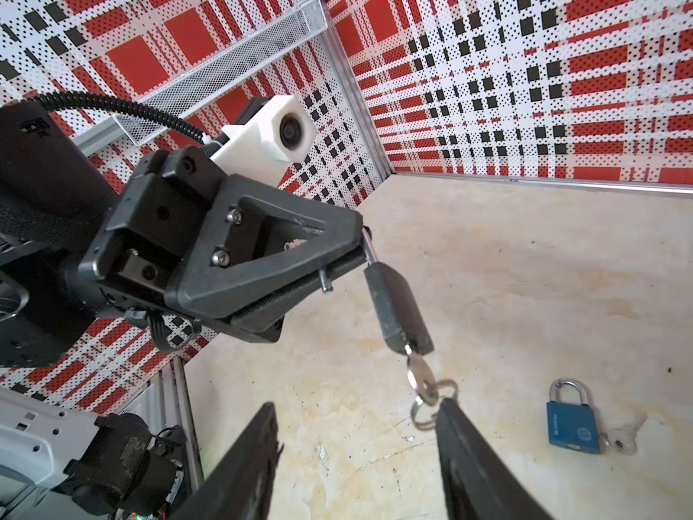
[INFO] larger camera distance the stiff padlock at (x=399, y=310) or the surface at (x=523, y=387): the surface at (x=523, y=387)
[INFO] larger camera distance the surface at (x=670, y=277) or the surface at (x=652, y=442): the surface at (x=670, y=277)
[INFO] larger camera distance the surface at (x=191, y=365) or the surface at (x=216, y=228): the surface at (x=191, y=365)
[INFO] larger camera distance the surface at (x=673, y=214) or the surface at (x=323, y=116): the surface at (x=323, y=116)
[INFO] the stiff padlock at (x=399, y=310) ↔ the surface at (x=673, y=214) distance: 49.7 cm
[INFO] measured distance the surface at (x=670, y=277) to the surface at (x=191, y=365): 81.2 cm
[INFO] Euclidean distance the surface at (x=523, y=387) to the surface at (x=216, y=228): 34.6 cm
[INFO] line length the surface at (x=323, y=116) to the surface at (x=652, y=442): 80.0 cm
